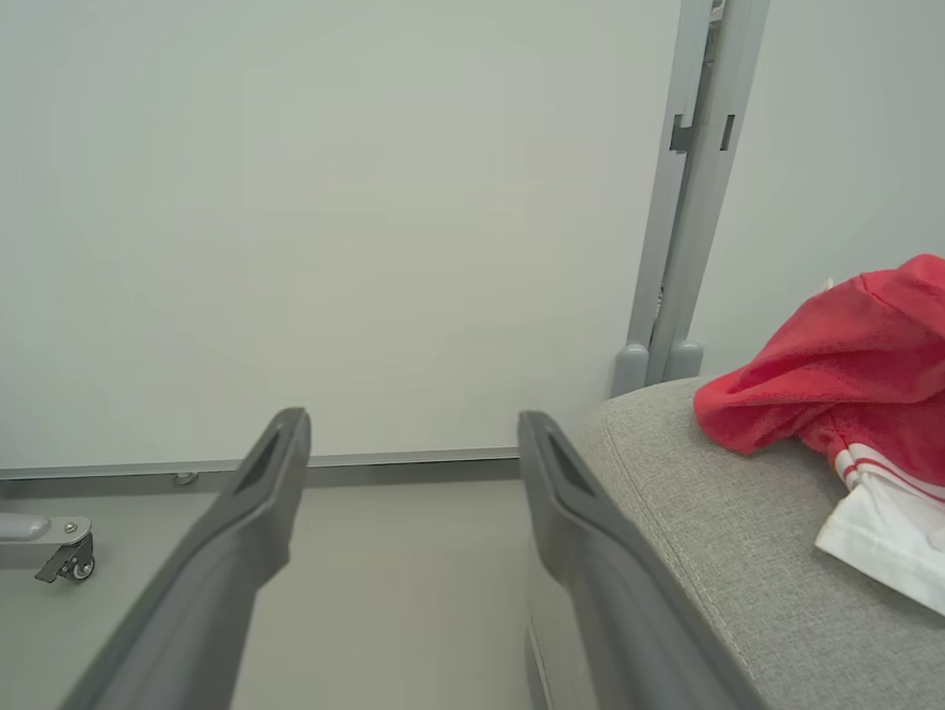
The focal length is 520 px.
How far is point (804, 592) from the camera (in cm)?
23.5
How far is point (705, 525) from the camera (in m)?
0.283
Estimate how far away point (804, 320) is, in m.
0.295
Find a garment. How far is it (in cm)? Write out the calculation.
Location: (914, 374)
Edges: (886, 271), (886, 583)
Size in the image = 583 − 271 = 312 px
Real size ≈ 13.8 cm
Depth = focal length × real size / size in the image = 520 × 13.8 / 312 = 23.0 cm
